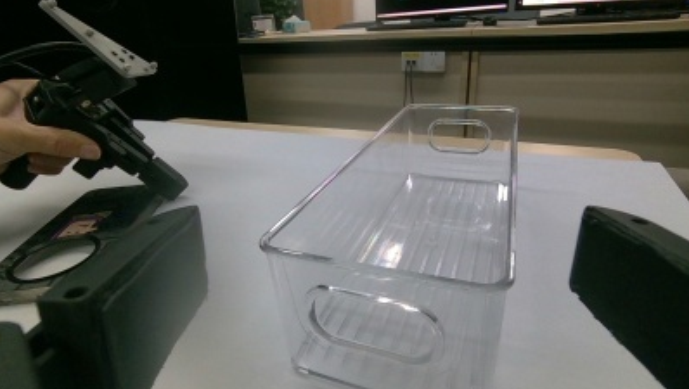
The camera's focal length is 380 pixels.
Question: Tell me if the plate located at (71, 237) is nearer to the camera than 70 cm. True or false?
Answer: true

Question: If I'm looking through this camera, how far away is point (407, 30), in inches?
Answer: 57.7 in

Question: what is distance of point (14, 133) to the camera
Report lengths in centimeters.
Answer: 29.0 cm

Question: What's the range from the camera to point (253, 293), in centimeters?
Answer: 24.1 cm

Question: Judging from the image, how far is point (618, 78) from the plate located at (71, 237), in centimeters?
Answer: 156.8 cm

